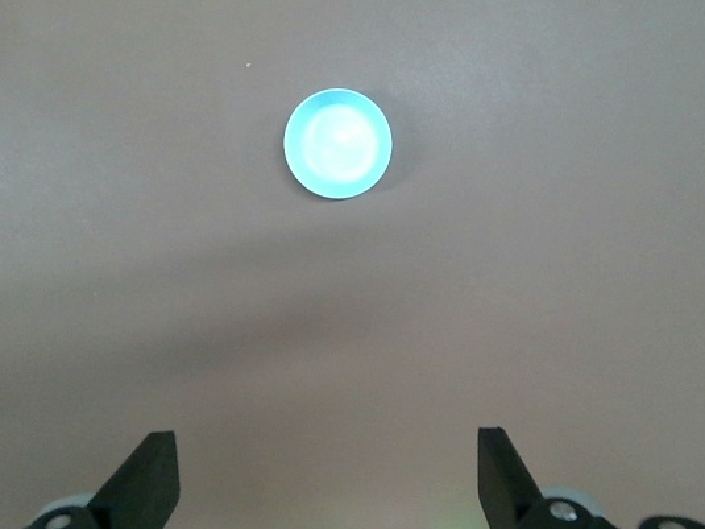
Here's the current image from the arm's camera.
[request] depth from camera for point x=596, y=406
Use a full sentence.
[reply] The estimated depth of point x=596, y=406 from the camera is 67.1cm.
[request] If you stretched a string from point x=575, y=446 straight to point x=663, y=417, how long would it be? Use a full sentence.
[reply] The Euclidean distance from point x=575, y=446 to point x=663, y=417 measures 12.2cm.
[request] For this image, determine the depth of point x=579, y=521. Use a full sentence.
[reply] The depth of point x=579, y=521 is 10.1cm.
[request] I need the actual distance from point x=447, y=71 to point x=141, y=90, not the on-screen one. Use a full sentence.
[reply] A straight line from point x=447, y=71 to point x=141, y=90 would be 35.9cm long.
[request] Determine whether point x=575, y=446 or point x=207, y=54 is closer to the camera. Use a full sentence.
[reply] Point x=575, y=446 and point x=207, y=54 differ in depth, and the closer of them is point x=207, y=54.
